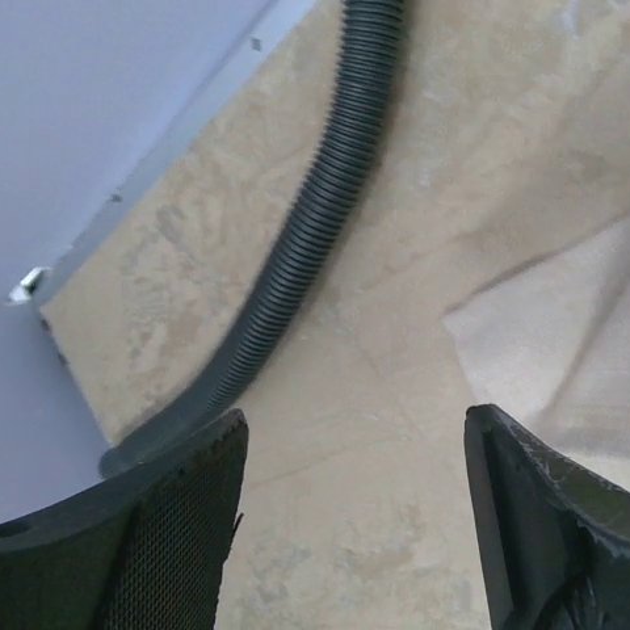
**Question:** How far ahead along the tool axis is the curved black hose seen at (330, 193) from the TCP? Answer in a sentence.
**Answer:** In the gripper's forward direction, the gap from the tips to the curved black hose seen at (330, 193) measures 4.7 inches.

**Question:** so is the curved black hose seen at (330, 193) left of the tool tip or what
(yes/no)
**Answer:** Yes.

